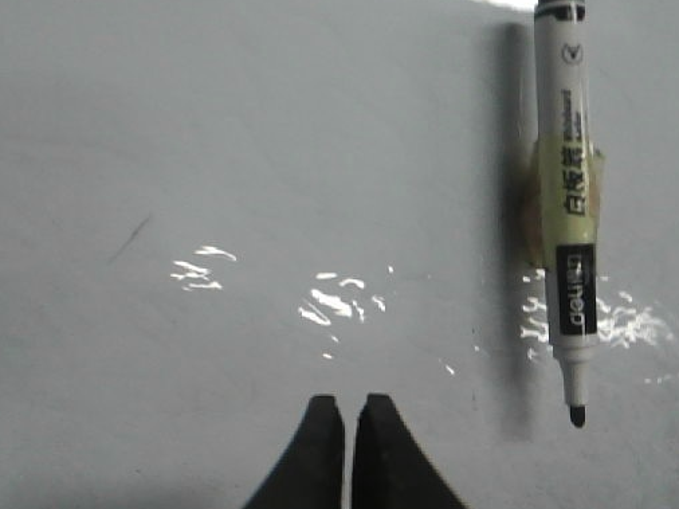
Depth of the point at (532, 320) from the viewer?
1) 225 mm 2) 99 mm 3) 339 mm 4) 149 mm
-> 1
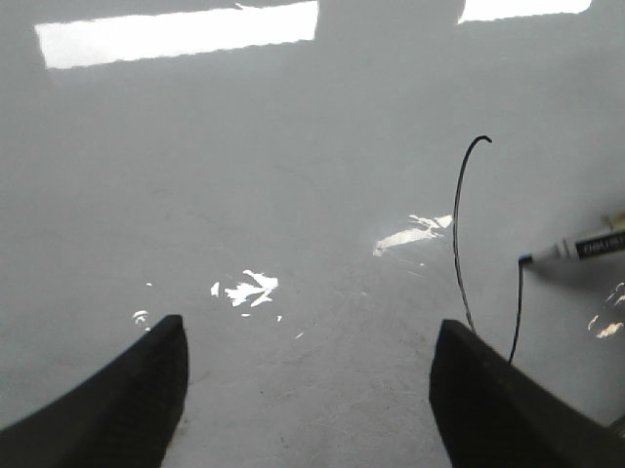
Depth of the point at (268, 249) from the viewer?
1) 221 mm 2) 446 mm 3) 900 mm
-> 1
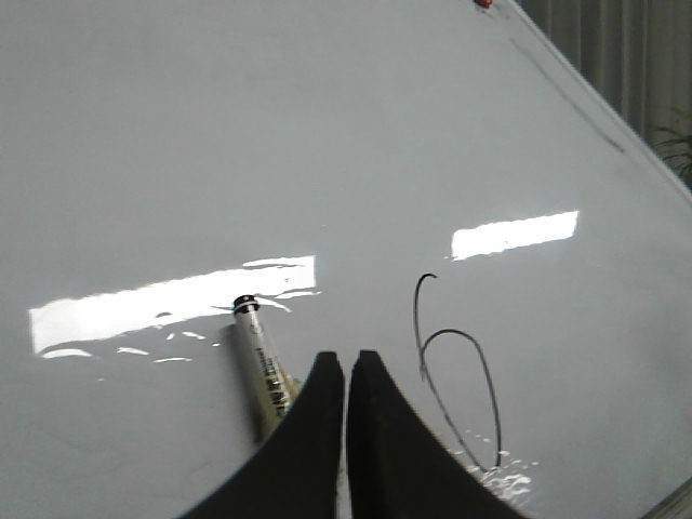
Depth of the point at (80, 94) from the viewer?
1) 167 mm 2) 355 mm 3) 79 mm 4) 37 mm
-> 2
